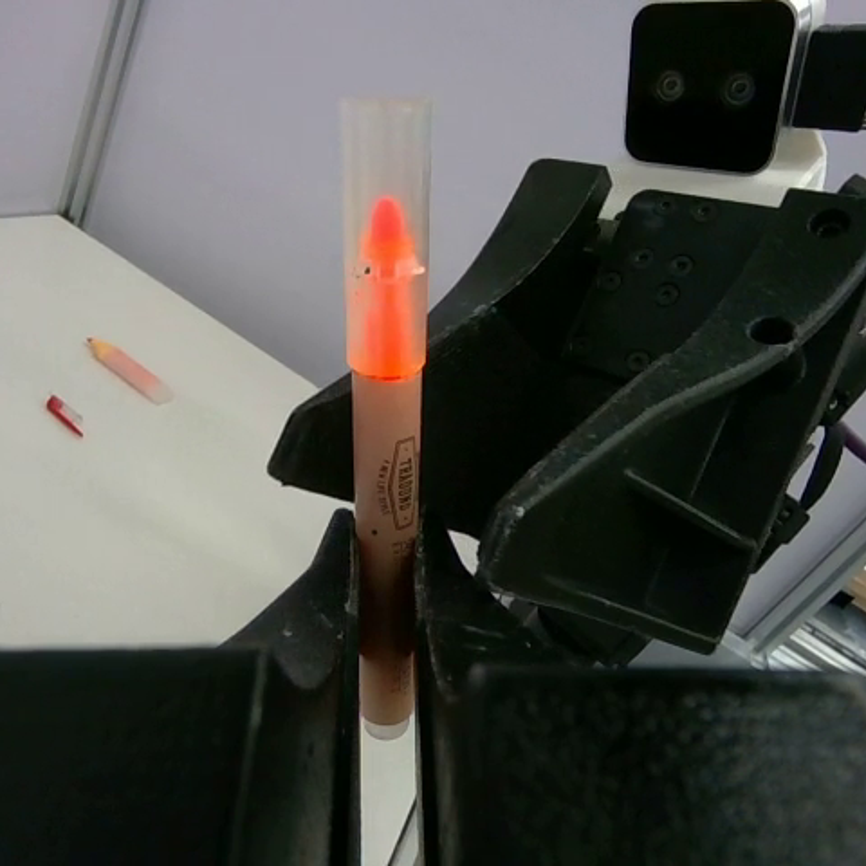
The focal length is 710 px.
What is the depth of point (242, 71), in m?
0.81
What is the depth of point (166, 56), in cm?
84.1
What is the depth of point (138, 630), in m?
0.46
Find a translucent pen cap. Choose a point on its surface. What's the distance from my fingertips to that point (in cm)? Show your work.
Where the fingertips would meet: at (388, 525), depth ≈ 14.9 cm
Translucent pen cap: at (383, 130), depth ≈ 9.0 cm
Forward = object depth − fingertip depth = 9.0 − 14.9 = -5.9 cm
Right of the fingertips ≈ 0.0 cm
Down from the fingertips ≈ -5.8 cm
Distance = √(forward² + right² + down²) = √((-5.9)² + 0.0² + (-5.8)²) = 8.3 cm
